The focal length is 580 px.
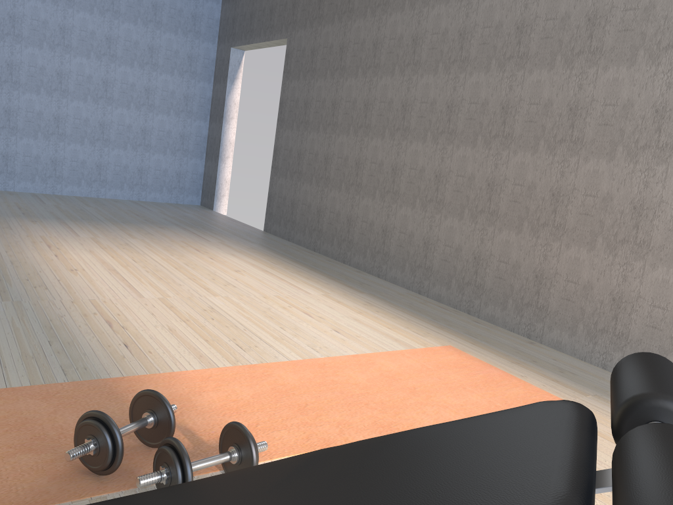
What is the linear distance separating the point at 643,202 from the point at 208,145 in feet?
19.4

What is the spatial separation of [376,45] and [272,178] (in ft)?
6.54

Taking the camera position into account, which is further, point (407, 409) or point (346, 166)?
point (346, 166)

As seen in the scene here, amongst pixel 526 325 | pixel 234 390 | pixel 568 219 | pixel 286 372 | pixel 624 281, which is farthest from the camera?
pixel 526 325

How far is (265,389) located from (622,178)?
7.23 ft

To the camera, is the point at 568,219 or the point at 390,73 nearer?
the point at 568,219

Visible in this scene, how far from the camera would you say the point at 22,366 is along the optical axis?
7.10 feet

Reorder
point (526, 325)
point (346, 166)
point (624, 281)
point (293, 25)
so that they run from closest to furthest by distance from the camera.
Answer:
point (624, 281), point (526, 325), point (346, 166), point (293, 25)

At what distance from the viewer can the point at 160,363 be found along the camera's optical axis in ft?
7.80

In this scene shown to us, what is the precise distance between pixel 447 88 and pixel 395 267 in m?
1.40

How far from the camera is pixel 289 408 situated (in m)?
2.14

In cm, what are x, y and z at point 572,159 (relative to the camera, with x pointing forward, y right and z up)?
(336, 136, 54)

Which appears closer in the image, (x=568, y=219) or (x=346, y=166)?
(x=568, y=219)

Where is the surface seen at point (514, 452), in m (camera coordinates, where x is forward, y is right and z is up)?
(0.60, 0.18, -0.20)

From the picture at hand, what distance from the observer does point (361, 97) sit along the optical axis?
5036 mm

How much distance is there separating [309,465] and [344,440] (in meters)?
1.19

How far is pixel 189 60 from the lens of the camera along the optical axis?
7.45 metres

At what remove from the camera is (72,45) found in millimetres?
6684

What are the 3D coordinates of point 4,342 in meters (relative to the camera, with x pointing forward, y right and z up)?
(2.36, -1.34, -0.36)

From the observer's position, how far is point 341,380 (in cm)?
248

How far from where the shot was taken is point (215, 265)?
14.3 ft

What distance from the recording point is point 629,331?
10.1 feet

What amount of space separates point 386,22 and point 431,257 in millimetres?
2005
